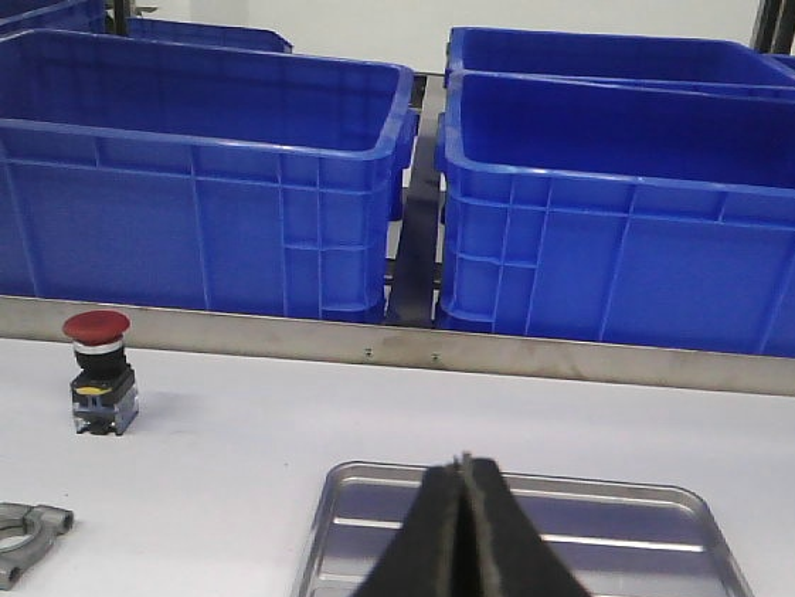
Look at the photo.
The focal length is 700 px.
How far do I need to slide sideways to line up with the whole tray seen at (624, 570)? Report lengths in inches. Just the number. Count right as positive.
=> 3.6
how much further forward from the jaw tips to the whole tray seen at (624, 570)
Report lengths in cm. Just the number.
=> 21.8
